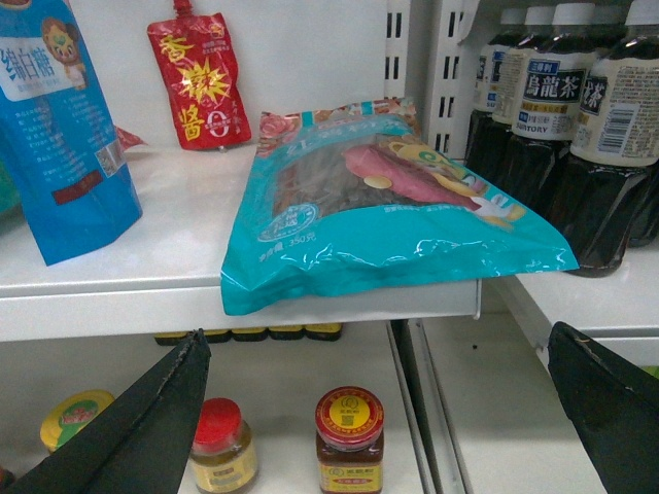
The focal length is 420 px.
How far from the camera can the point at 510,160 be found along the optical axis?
422mm

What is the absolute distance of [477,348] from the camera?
647mm

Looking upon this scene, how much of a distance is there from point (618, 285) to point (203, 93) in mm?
487

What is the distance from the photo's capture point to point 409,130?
1.309 ft

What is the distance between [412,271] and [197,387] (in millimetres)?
167

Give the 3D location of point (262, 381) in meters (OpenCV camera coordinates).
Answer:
(-0.111, 0.179, 0.597)

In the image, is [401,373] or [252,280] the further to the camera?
[401,373]

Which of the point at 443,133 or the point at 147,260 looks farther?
the point at 443,133

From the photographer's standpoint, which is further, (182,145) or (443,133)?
(443,133)

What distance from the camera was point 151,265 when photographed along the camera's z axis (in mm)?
286

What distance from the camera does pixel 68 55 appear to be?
0.29 m

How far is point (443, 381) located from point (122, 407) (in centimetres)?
56.8

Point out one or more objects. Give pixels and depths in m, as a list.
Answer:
- blue pouch (62, 134): 0.276 m
- red pouch (201, 82): 0.500 m
- red-lidded sauce jar (350, 437): 0.399 m
- teal snack bag (381, 206): 0.262 m

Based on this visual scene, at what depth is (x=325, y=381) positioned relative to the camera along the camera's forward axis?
599 millimetres

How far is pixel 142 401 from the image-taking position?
2.91 inches

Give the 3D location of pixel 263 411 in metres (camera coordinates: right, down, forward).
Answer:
(-0.101, 0.205, 0.552)

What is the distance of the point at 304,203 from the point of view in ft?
0.97

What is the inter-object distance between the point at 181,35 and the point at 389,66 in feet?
0.84
